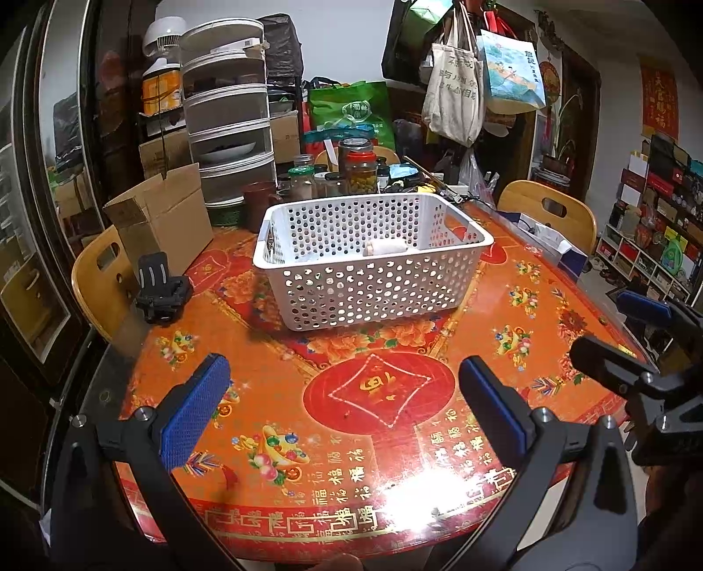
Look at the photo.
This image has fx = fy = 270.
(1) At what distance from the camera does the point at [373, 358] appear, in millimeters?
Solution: Approximately 335 millimeters.
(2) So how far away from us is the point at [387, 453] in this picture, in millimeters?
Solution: Approximately 231 millimeters.
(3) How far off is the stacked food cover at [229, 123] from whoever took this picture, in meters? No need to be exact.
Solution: Approximately 0.55 meters.
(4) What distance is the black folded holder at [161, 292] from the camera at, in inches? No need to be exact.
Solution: Approximately 15 inches.
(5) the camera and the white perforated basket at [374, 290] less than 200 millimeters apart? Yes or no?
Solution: No.
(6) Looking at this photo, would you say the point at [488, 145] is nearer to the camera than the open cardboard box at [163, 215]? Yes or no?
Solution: No.
